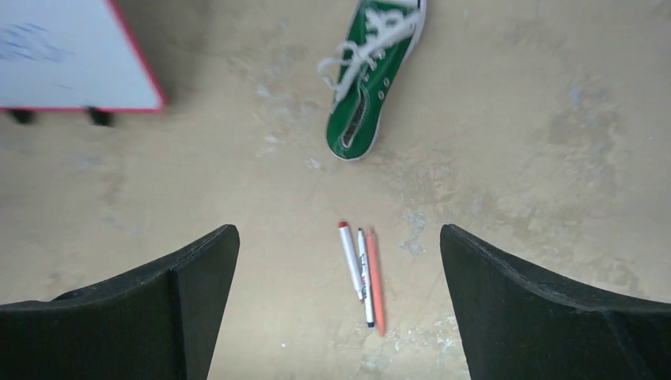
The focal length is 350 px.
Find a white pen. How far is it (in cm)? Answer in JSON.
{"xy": [346, 237], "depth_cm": 46.1}
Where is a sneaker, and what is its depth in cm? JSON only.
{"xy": [388, 20], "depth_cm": 41.7}
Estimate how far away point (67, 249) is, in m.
0.55
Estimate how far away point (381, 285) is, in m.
0.46
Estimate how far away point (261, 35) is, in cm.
50.0
